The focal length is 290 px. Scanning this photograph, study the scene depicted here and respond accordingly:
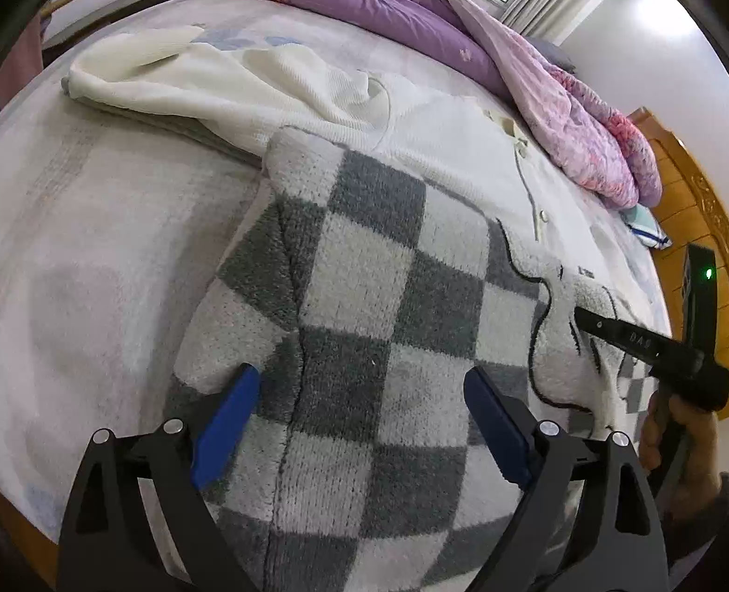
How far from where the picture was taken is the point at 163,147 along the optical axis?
170 millimetres

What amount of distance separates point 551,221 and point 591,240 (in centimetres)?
17.3

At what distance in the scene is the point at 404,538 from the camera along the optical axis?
0.333 feet

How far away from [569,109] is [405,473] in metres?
0.910

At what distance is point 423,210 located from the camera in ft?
0.427

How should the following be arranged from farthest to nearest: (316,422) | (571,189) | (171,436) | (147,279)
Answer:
(571,189) > (147,279) > (316,422) > (171,436)

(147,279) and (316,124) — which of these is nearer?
(147,279)

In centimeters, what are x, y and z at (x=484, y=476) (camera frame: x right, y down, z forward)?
(6.5, 9.7, 12.4)

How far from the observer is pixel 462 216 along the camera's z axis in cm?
14.2

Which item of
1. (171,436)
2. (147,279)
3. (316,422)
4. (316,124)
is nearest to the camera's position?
(171,436)

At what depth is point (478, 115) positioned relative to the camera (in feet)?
1.123

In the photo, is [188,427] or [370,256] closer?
[188,427]

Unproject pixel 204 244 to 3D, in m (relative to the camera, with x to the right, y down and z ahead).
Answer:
(-0.102, -0.033, 0.162)

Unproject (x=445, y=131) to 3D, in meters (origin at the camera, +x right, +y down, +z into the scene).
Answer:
(0.094, -0.189, 0.285)

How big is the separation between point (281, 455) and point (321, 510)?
3.1 centimetres

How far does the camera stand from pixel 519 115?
561 mm

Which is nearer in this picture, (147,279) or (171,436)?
(171,436)

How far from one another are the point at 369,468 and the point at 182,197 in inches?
7.92

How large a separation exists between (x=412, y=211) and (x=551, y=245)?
261 mm

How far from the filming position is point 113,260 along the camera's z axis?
0.432ft

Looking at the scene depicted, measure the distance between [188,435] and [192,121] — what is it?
0.241 m

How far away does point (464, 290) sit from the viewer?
0.452ft

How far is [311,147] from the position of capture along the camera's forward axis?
4.21 inches
